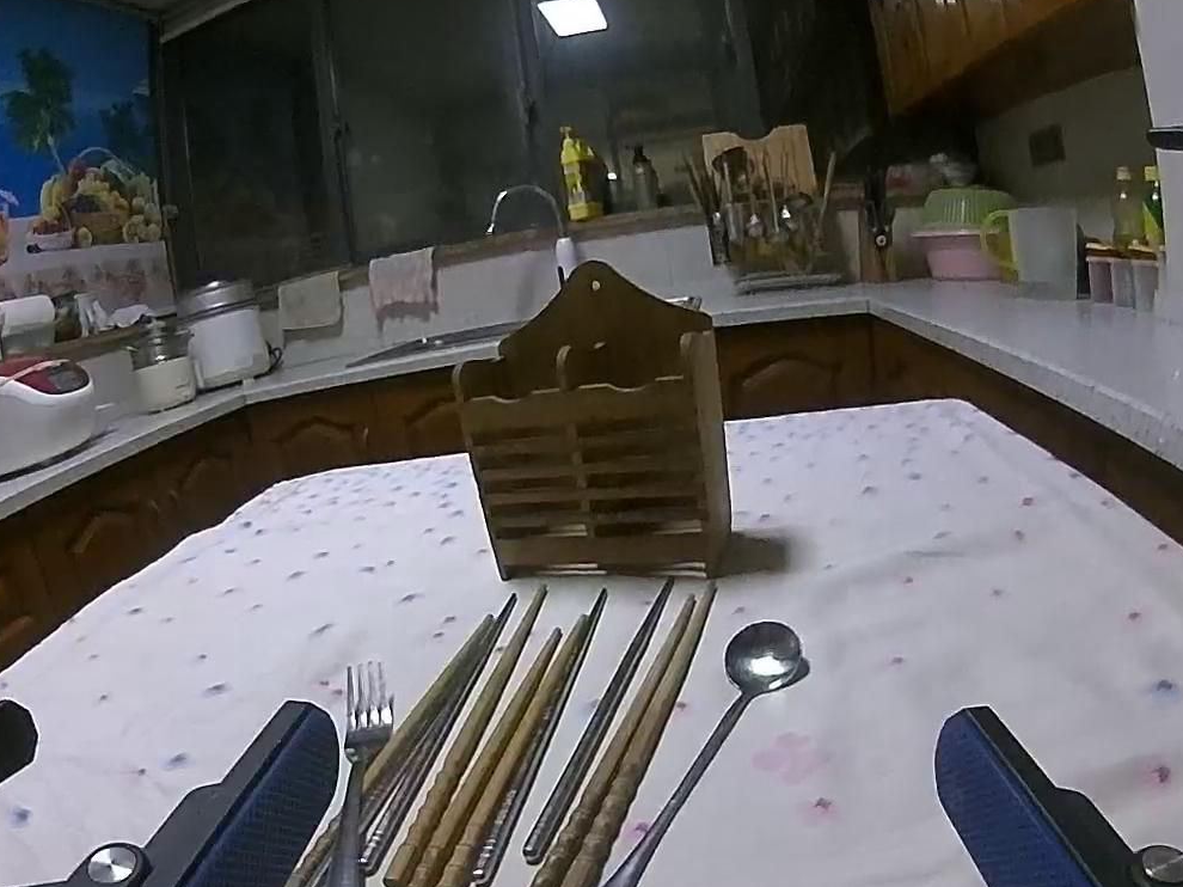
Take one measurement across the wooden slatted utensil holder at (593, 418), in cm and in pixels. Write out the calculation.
True size ≈ 19.0 cm
Edges: (577, 268), (603, 569)
Size in the image = √((603 - 577)² + (569 - 268)²) = 302 px
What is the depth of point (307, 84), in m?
2.013
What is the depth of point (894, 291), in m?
1.533
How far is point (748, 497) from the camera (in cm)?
53.9
